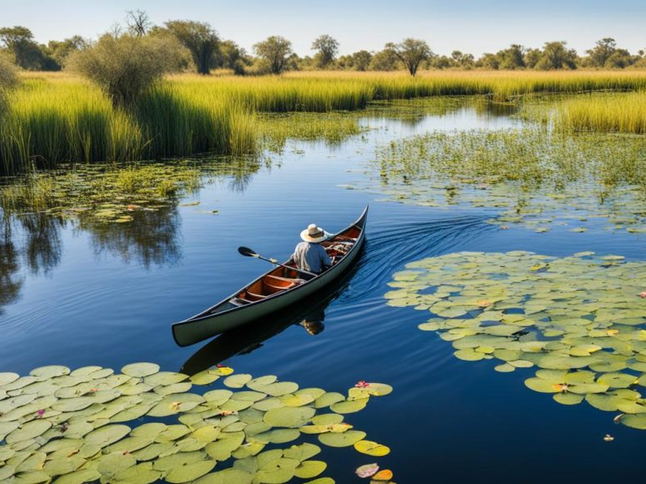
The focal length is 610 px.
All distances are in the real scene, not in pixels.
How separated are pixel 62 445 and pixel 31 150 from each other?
13.2 meters

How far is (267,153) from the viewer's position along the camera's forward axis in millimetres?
18699

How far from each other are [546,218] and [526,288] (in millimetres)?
3841

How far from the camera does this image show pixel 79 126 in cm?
1615

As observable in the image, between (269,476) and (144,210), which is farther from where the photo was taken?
(144,210)

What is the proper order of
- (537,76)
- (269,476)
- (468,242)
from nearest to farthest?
(269,476), (468,242), (537,76)

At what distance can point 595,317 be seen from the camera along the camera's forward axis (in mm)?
6231

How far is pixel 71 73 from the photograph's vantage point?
19038 mm

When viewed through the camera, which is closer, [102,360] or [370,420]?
[370,420]

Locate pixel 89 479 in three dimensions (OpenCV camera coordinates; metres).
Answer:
(-1.46, 1.49, 3.82)

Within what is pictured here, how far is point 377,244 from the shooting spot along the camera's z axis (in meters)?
9.78

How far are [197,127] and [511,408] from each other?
15288 mm

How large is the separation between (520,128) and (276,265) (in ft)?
58.3

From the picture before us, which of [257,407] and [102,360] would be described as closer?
[257,407]

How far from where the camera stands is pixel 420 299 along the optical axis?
278 inches

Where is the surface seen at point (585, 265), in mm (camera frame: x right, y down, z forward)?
(3452, 315, 7969)

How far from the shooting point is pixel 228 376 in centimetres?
544

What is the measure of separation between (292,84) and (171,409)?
93.4 feet

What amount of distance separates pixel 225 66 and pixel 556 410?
67062 mm

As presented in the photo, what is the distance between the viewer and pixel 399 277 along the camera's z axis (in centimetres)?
791

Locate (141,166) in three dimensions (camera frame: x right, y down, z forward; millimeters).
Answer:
(-4744, -1968, 15923)

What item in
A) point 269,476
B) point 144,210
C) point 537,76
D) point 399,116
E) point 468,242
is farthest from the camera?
point 537,76

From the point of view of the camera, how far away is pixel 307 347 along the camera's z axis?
6.08 meters
